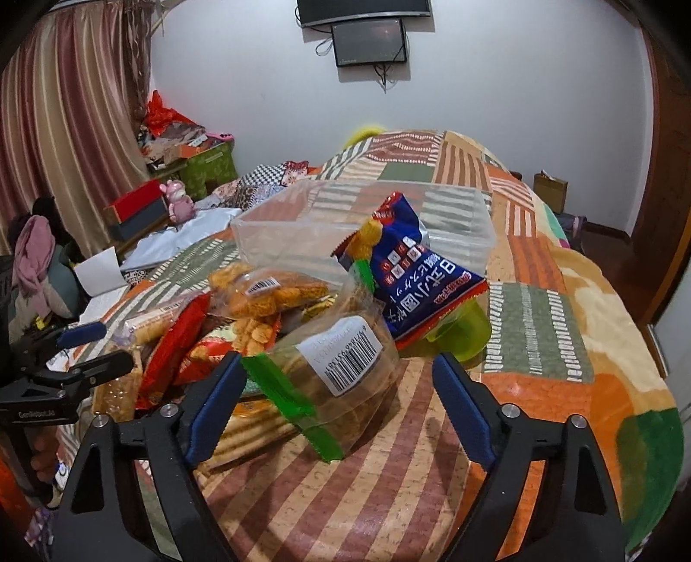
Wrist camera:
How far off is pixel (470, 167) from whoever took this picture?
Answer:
Estimated at 50.0 centimeters.
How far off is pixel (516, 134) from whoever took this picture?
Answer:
Estimated at 111.9 centimeters.
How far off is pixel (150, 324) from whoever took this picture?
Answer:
Estimated at 21.0 centimeters.
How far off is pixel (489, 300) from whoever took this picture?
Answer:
Estimated at 22.9 centimeters.
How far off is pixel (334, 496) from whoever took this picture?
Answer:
Estimated at 10.2 centimeters.
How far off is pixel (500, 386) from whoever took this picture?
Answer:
Estimated at 14.9 centimeters.
